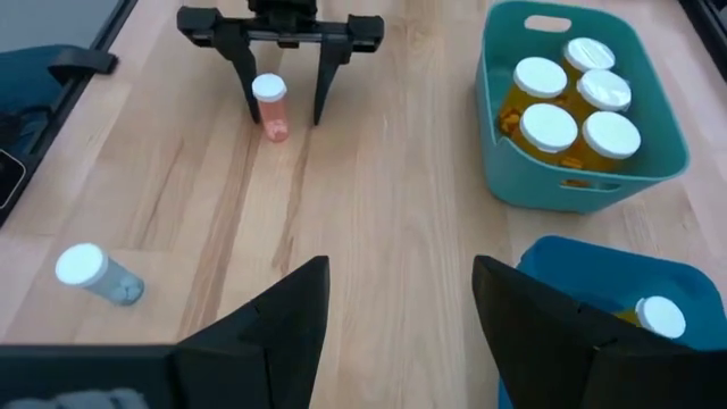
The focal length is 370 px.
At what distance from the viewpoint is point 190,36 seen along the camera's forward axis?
331mm

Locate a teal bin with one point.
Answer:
(499, 135)

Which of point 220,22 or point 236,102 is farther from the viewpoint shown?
point 236,102

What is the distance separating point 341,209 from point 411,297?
95 millimetres

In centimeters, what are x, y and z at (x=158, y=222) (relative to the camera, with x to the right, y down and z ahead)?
(-17.1, 1.3, 30.2)

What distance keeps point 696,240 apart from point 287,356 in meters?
0.417

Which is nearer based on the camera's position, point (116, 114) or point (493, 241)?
point (493, 241)

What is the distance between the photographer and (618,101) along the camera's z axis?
0.314 metres

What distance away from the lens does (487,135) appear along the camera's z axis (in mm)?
325

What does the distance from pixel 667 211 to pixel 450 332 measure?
25.1 centimetres

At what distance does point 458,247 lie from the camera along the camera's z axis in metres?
0.313

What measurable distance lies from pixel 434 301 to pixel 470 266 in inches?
1.77

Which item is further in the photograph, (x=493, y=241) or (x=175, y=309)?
(x=493, y=241)

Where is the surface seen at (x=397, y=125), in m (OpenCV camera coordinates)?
(0.032, -0.082, 0.372)

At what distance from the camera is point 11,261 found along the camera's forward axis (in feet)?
0.910

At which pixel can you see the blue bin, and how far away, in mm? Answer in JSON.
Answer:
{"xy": [591, 283], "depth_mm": 287}

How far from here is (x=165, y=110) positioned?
1.174ft

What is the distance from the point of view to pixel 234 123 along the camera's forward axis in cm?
35.7

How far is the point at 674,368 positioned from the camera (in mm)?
44
